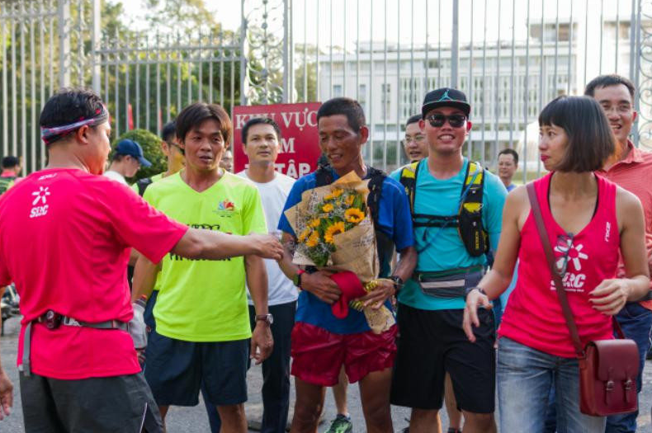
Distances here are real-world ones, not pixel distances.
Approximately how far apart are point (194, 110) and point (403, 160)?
699 centimetres

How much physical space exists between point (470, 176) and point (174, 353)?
5.62ft

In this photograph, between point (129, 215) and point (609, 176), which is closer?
point (129, 215)

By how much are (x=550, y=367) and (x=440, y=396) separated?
0.91 meters

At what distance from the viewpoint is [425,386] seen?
3.91 meters

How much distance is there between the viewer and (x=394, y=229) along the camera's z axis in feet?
12.8

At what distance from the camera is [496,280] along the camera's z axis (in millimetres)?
3277

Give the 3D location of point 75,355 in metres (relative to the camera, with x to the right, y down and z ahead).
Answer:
(-0.89, 0.50, 2.93)

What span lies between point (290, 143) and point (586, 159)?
4.41m

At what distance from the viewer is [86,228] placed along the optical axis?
2.94 m

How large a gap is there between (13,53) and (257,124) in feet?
21.7

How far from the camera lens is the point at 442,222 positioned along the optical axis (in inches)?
153

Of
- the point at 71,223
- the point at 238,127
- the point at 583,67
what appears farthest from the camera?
the point at 583,67

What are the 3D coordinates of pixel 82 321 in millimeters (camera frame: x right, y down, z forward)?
(-874, 378, 2959)

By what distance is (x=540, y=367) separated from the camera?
312 cm

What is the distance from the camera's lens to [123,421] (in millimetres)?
2962

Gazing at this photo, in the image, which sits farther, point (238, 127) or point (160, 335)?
point (238, 127)

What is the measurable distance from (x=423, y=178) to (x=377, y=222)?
363mm

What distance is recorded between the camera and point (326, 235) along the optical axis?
366cm

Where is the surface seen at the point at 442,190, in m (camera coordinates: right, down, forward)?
(0.57, -0.13, 3.95)

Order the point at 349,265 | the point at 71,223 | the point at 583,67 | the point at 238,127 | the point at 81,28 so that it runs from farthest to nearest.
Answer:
1. the point at 81,28
2. the point at 583,67
3. the point at 238,127
4. the point at 349,265
5. the point at 71,223

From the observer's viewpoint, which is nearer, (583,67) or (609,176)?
(609,176)

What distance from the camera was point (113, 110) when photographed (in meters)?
13.2
